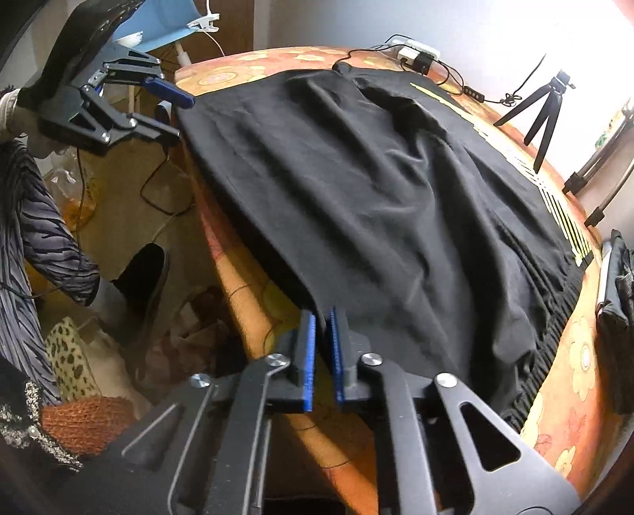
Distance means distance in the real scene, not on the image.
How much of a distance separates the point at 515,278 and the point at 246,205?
0.649ft

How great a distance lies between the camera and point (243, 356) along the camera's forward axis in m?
0.39

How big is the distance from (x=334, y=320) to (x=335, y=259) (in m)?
0.04

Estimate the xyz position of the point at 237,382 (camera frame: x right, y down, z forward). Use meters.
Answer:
(-0.027, 0.043, 0.069)

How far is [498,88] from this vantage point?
14.21 inches

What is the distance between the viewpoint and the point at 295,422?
9.8 centimetres

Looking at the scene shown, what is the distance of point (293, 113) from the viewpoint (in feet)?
0.74

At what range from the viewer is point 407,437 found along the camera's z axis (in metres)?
0.04

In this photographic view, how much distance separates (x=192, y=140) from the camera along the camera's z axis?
0.613 feet

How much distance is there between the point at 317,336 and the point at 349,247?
5.8cm

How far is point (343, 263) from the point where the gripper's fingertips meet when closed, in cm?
3.5

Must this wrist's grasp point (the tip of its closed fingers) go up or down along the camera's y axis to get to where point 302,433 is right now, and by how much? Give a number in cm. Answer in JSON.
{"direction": "down", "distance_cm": 5.4}

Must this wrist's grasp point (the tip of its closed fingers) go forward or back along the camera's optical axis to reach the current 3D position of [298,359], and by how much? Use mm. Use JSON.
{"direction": "back", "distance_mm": 51}

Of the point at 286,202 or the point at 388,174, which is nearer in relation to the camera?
the point at 286,202

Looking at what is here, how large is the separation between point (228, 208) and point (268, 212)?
2.7cm

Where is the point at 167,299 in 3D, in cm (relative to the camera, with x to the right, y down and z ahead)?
(-33.8, 10.9, 46.5)

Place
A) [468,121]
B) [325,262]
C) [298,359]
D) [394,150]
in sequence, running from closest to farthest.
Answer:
[298,359]
[325,262]
[394,150]
[468,121]

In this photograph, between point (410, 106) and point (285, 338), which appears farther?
point (410, 106)

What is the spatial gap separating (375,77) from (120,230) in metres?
0.75

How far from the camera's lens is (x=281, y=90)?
256 millimetres

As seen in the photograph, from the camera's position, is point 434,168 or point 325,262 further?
point 434,168

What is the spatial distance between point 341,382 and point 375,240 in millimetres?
97

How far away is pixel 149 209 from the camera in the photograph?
0.59m

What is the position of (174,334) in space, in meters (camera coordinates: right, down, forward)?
(-0.280, 0.163, 0.396)

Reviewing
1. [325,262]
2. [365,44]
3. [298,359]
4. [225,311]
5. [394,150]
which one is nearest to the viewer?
[298,359]

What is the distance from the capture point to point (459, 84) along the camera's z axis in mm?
450

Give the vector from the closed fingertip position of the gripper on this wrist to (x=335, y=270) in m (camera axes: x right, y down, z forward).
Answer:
(0.008, -0.025, 0.010)
